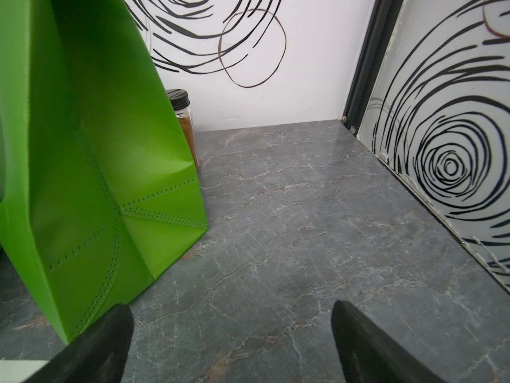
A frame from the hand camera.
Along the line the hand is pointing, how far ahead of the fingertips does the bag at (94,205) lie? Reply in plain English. About 6 centimeters along the axis.
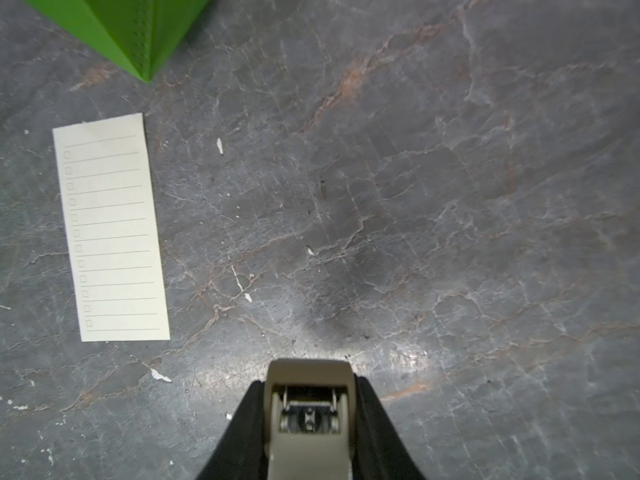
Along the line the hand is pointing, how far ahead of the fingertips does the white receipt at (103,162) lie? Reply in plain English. About 12 centimeters along the axis.
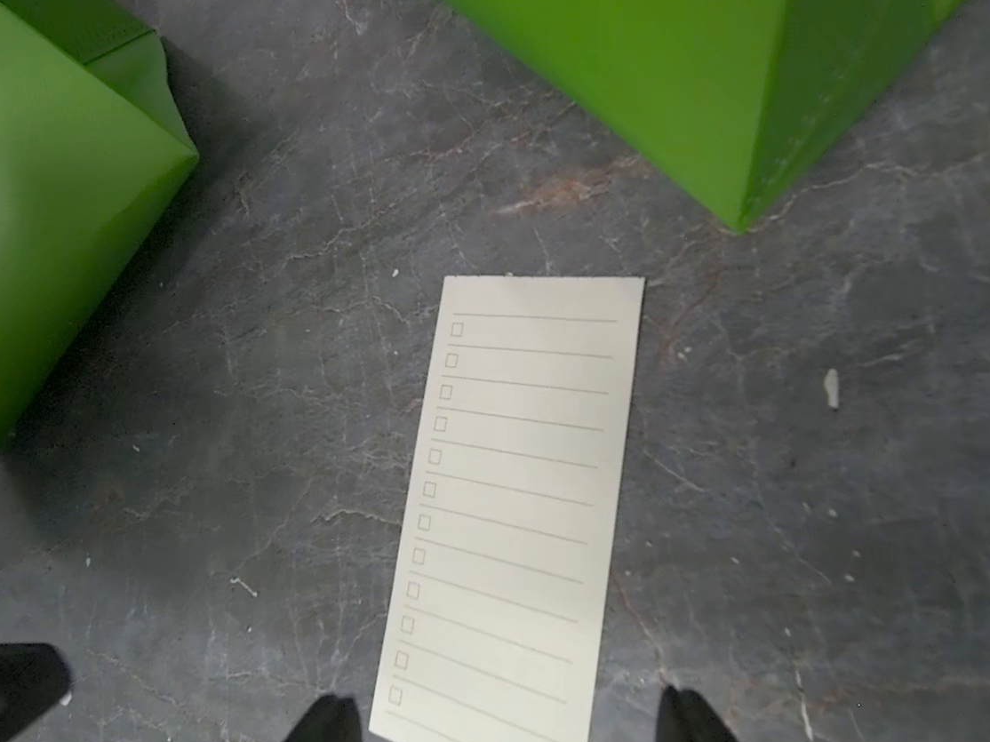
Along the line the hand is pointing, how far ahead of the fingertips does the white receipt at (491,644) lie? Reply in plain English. About 6 centimeters along the axis.
